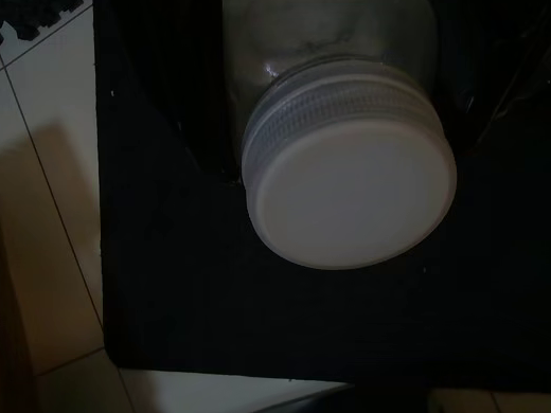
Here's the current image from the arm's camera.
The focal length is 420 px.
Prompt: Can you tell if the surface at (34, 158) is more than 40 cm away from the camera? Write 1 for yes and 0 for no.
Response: 1

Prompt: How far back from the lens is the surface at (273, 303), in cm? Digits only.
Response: 68.6

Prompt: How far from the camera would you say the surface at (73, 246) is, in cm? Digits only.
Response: 81.7

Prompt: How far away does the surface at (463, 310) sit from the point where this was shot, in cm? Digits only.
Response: 60.5

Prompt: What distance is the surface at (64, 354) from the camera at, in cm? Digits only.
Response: 81.7

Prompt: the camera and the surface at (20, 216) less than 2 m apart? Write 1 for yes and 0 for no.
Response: 1

